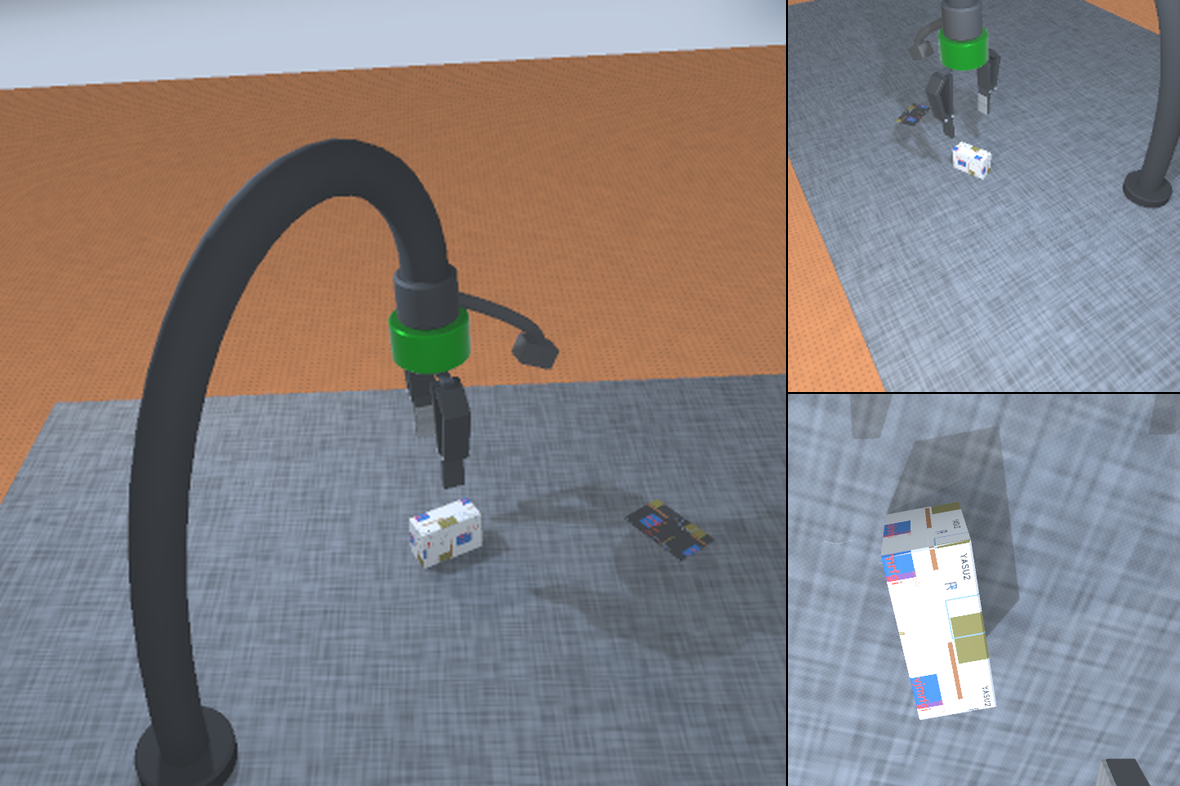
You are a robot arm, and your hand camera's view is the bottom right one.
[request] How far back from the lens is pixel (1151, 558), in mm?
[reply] 248 millimetres.
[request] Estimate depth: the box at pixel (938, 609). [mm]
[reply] 189 millimetres.
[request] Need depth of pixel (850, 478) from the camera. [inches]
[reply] 8.4 inches.
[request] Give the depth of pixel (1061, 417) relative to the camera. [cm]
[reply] 21.5 centimetres.
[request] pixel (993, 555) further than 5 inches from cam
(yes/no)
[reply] Yes.
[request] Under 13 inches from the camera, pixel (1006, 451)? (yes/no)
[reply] Yes.
